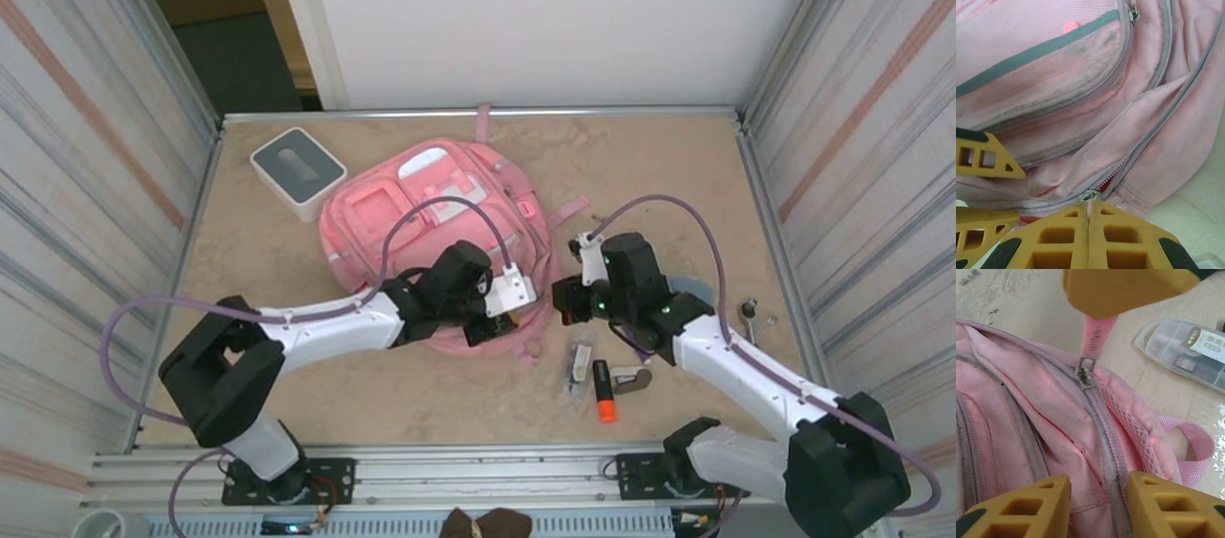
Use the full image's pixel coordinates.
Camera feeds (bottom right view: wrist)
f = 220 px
Q1. What distance is there between the point at column 1203, row 302 and the metal slider at pixel column 1085, row 372, in meters?
A1. 0.162 m

Q2. Pick the nearer of the point at column 1203, row 302 and the point at column 1088, row 323.
A2. the point at column 1088, row 323

Q3. Depth reading at the point at column 1068, row 372, in meters?
A3. 0.121 m

Q4. Need depth of the point at column 1194, row 528 from the camera. Answer in meters.
A4. 0.060 m

Q5. dist the point at column 1025, row 372 to the point at column 1194, row 528, in meters?
A5. 0.108 m

Q6. Assess if the point at column 1192, row 319 is at a larger distance from the camera than the metal slider at pixel column 1085, row 372.
A6. yes

